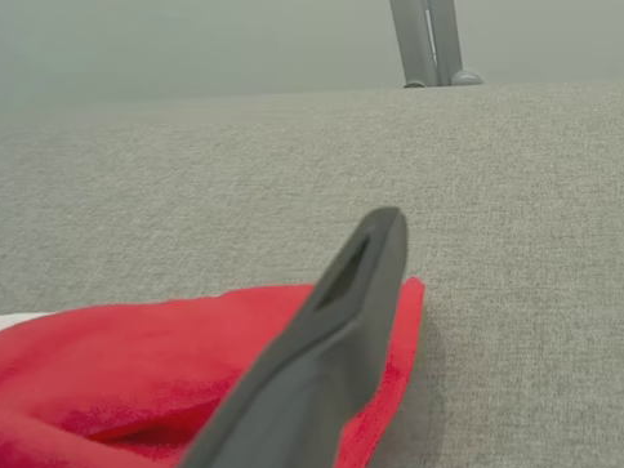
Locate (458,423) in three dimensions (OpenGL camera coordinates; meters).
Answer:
(0.047, -0.063, -0.210)

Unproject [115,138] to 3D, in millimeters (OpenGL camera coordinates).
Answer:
(-119, 61, -445)

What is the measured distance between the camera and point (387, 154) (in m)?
0.348

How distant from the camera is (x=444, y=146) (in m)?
0.341

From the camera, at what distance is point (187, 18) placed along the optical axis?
74.6cm

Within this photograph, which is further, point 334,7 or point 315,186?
point 334,7

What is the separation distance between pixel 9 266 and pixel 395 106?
8.52 inches

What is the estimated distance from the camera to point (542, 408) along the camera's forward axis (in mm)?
203

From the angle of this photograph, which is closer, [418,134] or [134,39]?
[418,134]

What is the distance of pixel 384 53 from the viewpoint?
70.1 centimetres

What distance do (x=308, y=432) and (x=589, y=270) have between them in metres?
0.197

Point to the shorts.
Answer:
(8, 435)

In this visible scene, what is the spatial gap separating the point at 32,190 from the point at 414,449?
0.293 metres

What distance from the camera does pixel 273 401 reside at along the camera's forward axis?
3.08 inches

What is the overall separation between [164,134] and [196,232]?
0.120 meters

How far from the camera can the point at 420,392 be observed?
223mm

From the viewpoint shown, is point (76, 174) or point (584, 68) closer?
point (76, 174)

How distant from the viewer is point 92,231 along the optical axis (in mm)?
360
